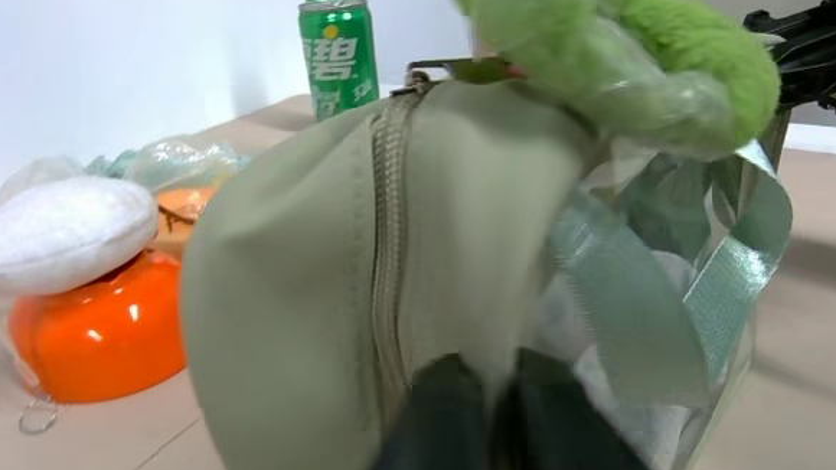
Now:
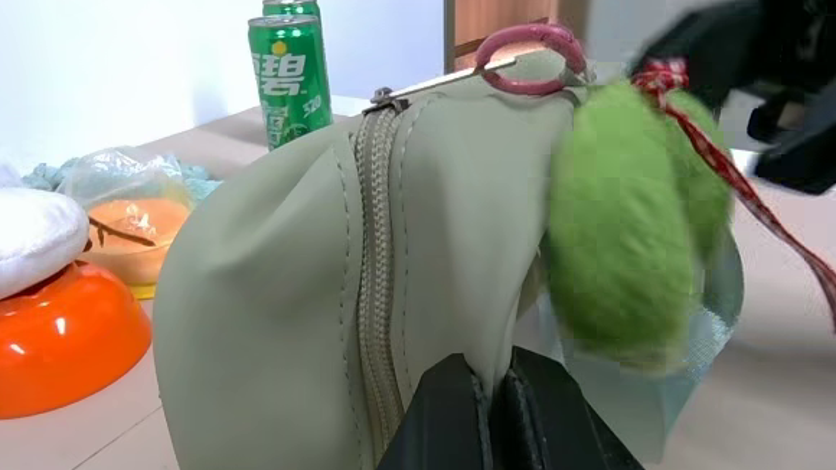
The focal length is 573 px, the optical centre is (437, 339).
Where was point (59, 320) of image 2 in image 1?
[133, 307]
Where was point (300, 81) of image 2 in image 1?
[351, 65]
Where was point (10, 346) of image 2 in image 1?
[89, 333]
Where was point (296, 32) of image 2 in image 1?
[346, 15]
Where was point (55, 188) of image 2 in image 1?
[115, 179]
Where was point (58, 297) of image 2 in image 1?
[131, 284]
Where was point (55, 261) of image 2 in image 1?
[130, 248]
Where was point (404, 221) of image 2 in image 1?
moved
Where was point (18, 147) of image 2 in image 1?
[74, 141]
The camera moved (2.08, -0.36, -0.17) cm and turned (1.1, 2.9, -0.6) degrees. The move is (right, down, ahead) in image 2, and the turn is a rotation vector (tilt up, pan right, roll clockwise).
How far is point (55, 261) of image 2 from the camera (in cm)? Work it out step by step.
Match in image 1: (130, 248)
Lens distortion: small
Corrected for the turn = (130, 248) rotated by (-1.1, -2.9, 0.6) degrees = (94, 253)
Disparity in x = 94 - 55 = 39 px
Pixels from centre = 94 - 437 = -343 px
Depth = (focal length * move right - pixels from centre * move ahead) / disparity = (573 * 2.08 - (-343) * (-0.17)) / 39 = (1191.84 - 58.31) / 39 = 1133.53 / 39 = 29.1 cm
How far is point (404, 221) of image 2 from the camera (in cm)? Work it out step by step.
Match in image 1: it moved, so can't triangulate
Estimated depth ~ 10.2 cm
